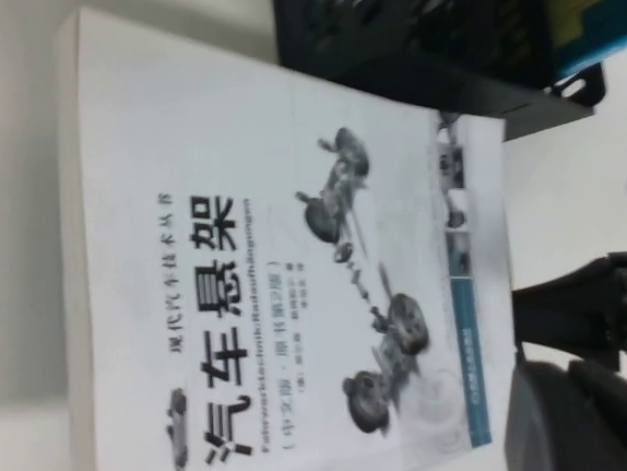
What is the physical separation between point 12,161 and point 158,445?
149mm

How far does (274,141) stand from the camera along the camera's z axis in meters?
0.29

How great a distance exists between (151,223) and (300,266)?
0.246 ft

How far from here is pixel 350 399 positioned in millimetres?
296

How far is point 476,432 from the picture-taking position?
13.95 inches

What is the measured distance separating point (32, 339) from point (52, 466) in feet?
0.18

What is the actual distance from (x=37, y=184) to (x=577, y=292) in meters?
0.29

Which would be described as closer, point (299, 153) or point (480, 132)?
point (299, 153)

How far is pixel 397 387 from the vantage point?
0.32 meters

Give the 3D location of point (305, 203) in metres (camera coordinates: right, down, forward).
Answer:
(-0.004, -0.014, 0.301)

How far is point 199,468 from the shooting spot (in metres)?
0.24

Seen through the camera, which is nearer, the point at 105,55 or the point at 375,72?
the point at 105,55

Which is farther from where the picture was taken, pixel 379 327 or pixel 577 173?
pixel 577 173

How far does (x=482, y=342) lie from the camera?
372 millimetres

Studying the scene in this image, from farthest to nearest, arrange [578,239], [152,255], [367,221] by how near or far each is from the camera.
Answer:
[578,239]
[367,221]
[152,255]

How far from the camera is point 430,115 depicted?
0.38 m

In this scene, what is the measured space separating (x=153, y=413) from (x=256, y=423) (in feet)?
0.15

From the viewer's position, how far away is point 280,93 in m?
0.30

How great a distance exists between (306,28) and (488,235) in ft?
0.54

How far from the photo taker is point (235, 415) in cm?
25.2

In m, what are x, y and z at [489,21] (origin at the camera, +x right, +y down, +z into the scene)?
(0.106, -0.129, 0.404)

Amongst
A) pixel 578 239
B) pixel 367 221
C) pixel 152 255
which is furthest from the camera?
pixel 578 239

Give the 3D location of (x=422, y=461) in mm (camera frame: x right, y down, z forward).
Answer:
(53, 110, 322)
